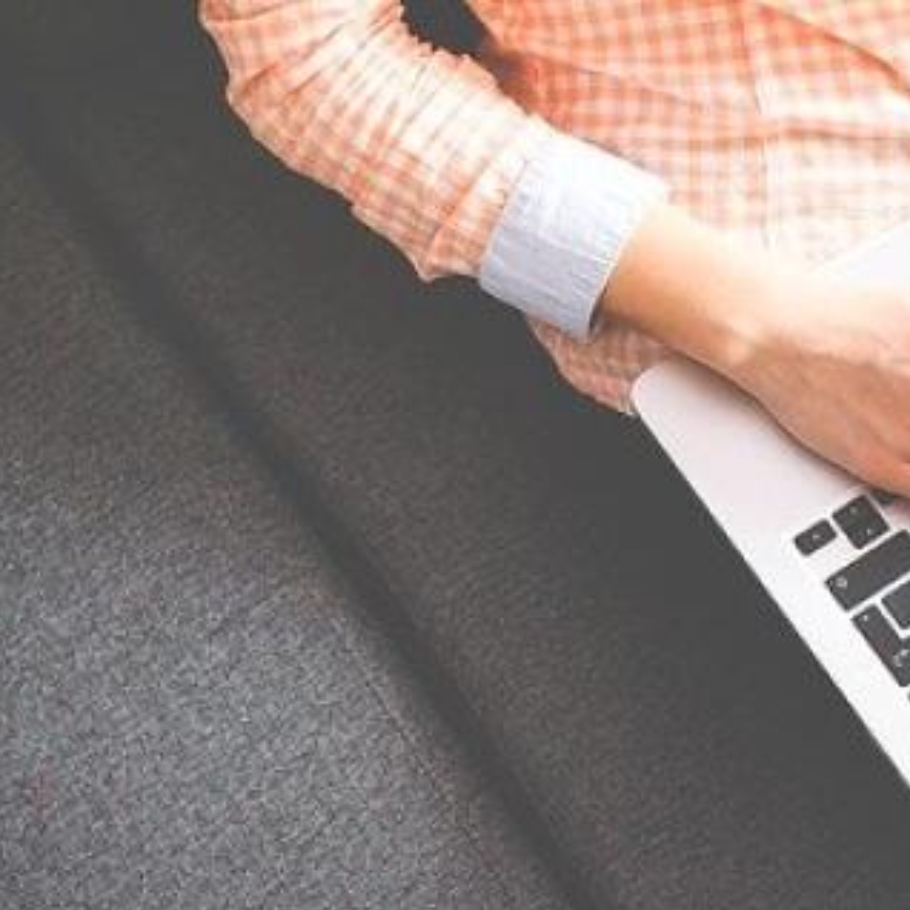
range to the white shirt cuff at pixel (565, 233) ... 1043mm
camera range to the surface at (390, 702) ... 1134mm
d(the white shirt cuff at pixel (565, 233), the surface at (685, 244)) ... 52mm
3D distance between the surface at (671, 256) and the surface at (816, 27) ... 118mm
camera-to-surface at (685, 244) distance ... 1051mm
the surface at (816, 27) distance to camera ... 1058mm
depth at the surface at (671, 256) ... 1048mm
